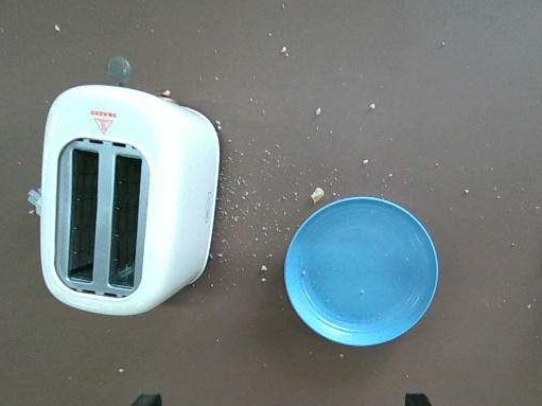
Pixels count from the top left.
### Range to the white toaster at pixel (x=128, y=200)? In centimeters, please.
41.0 centimeters

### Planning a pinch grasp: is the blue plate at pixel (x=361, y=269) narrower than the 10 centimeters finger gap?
no

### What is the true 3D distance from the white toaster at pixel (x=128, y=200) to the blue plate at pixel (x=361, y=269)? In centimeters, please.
29.5 centimeters

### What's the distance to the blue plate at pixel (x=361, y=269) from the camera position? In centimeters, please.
54.7 centimeters

